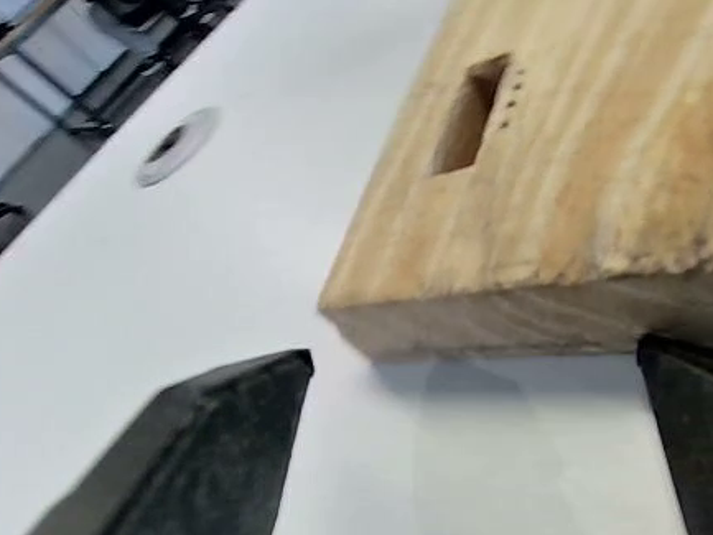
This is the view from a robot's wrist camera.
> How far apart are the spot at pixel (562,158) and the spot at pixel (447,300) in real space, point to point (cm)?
Best guess: 3.7 cm.
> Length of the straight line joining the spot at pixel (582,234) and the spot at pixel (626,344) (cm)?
Around 2.8 cm, point to point.
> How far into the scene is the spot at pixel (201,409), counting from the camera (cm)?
It's about 6.7 cm away.
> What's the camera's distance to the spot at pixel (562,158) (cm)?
The spot at pixel (562,158) sits about 9.9 cm away.
